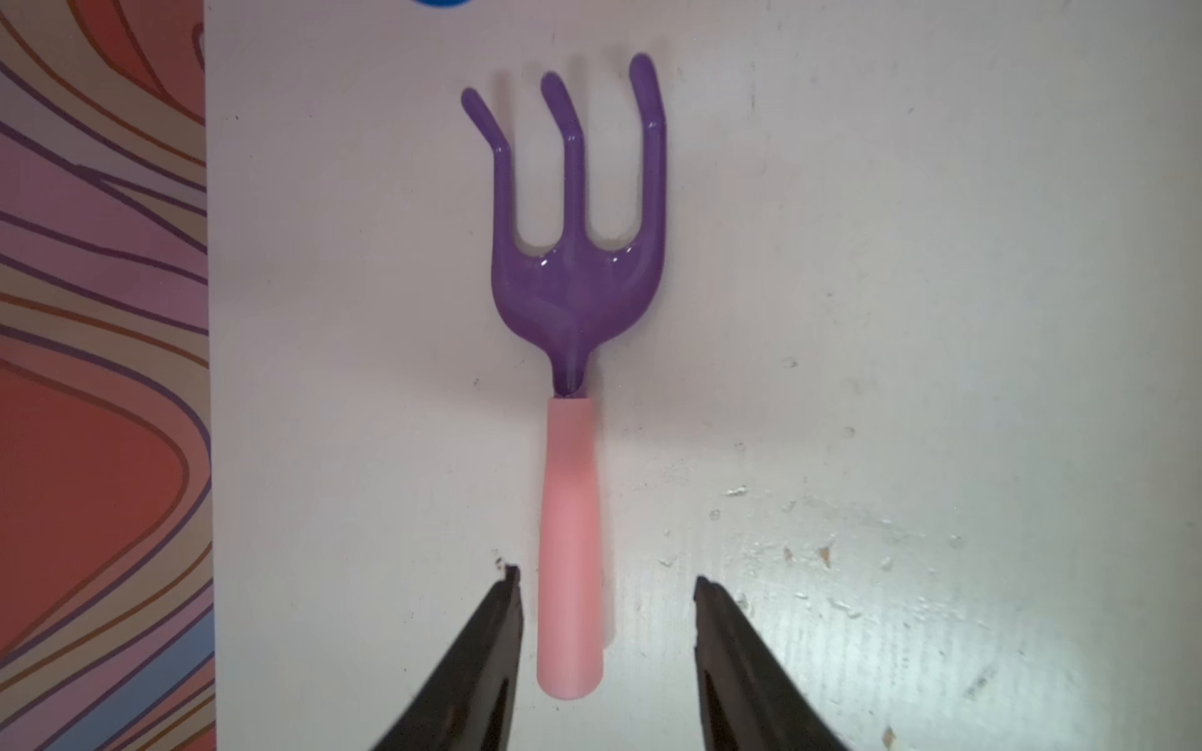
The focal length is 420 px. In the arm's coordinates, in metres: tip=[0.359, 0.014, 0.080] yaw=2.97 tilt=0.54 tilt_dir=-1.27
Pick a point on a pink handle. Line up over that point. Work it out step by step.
Pink handle: pixel (570, 546)
Going straight down, the gripper lands at: (649, 508)
Offset right in the image: about -0.027 m
Offset up in the image: about -0.010 m
Image right, in the arm's axes = (cos(yaw), sin(yaw)) = (cos(2.97), sin(2.97)) = (-0.985, 0.171)
Image up, in the arm's axes = (-sin(yaw), cos(yaw)) = (-0.171, -0.985)
Move = offset right * image right + offset up * image up = -0.027 * (-0.985, 0.171) + (-0.010) * (-0.171, -0.985) = (0.028, 0.005) m
Goal = tip + move = (0.359, 0.014) + (0.028, 0.005) = (0.387, 0.019) m
Distance to move = sqrt(0.028^2 + 0.005^2) = 0.028 m
Lined up before moving (within 0.02 m)? 0.028 >= 0.02, so no
